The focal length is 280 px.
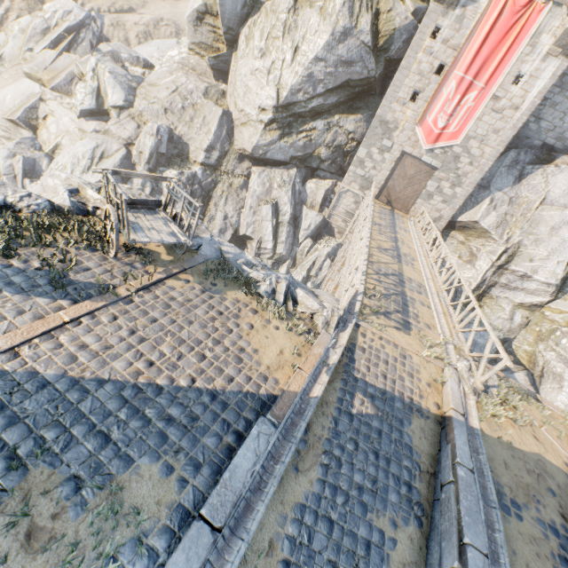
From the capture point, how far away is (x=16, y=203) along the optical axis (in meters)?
6.80

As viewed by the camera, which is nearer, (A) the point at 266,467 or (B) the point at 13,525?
(B) the point at 13,525

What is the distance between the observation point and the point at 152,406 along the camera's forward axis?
4.50 metres

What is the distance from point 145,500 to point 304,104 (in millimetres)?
24888

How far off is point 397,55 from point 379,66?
4.22 ft

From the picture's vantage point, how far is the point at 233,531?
3.67 m

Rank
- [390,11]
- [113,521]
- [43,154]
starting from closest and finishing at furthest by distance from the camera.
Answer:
1. [113,521]
2. [390,11]
3. [43,154]

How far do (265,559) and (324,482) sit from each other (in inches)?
58.9

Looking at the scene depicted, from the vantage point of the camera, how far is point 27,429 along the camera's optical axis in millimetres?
3707

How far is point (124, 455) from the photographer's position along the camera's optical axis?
387 centimetres

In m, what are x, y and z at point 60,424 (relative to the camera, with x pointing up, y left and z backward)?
(-1.92, 3.05, -3.88)

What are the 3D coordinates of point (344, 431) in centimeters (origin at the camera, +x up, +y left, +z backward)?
(-315, -130, -606)

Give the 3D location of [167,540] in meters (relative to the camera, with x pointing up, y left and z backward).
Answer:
(-3.06, 1.39, -3.39)

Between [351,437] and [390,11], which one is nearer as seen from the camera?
[351,437]

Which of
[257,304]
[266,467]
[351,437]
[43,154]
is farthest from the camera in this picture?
[43,154]

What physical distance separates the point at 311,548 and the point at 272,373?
2.83 meters

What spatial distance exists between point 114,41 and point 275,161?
29385mm

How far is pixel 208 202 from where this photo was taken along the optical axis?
24.7m

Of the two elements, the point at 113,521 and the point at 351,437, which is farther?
the point at 351,437

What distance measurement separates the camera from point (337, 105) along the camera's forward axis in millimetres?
22531

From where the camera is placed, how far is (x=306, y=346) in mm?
6891

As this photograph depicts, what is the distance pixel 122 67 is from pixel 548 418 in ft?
123

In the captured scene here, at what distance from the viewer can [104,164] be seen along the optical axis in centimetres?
2241
